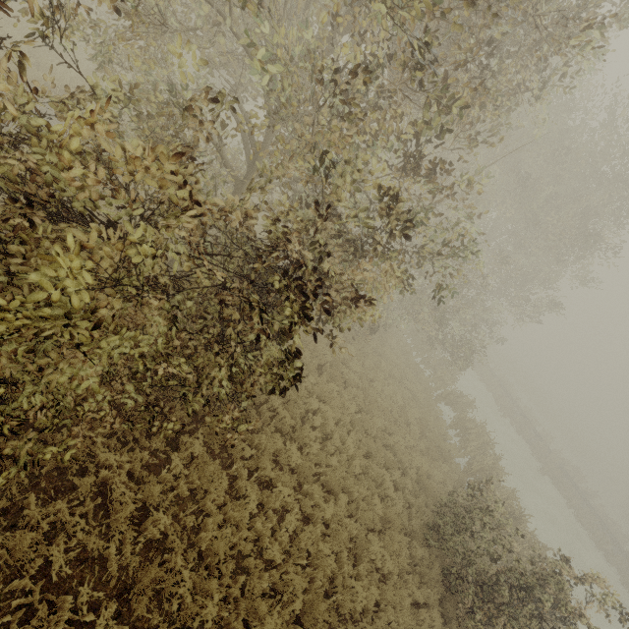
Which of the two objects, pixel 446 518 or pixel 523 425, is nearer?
pixel 446 518

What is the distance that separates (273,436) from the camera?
885 cm

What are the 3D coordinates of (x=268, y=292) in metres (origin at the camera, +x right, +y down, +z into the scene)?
(-0.63, -0.31, 4.36)

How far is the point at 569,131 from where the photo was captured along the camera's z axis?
14.1 meters

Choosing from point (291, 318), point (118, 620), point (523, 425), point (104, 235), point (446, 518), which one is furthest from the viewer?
point (523, 425)

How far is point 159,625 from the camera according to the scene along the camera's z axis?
5.07 meters

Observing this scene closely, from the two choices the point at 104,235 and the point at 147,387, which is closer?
the point at 104,235

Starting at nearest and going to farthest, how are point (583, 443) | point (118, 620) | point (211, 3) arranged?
1. point (118, 620)
2. point (211, 3)
3. point (583, 443)

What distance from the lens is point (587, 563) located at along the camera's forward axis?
24.0 meters

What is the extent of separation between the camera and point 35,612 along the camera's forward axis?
4289mm

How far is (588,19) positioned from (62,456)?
30.3 feet

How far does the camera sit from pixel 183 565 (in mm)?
5664

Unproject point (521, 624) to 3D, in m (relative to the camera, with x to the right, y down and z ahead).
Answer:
(5.31, 7.96, 8.08)

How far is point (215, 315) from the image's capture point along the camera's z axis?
18.3ft

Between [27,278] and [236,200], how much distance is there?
2.03 m

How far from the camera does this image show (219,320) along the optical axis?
19.3 ft

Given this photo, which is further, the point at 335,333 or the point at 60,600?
the point at 335,333

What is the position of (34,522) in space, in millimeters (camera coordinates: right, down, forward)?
(-4140, 3077, 4656)

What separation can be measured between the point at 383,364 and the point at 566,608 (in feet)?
34.4

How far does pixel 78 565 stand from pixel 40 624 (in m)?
0.74

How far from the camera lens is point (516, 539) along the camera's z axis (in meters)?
14.6

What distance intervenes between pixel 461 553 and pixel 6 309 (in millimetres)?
12967

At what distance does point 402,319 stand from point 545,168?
9665 mm
